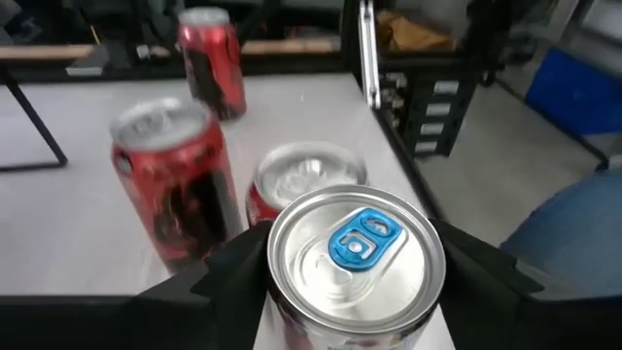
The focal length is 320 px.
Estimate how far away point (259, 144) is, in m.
0.374
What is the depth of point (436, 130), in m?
0.617
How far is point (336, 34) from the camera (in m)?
0.718
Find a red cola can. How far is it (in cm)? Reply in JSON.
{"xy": [208, 39], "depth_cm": 33.6}
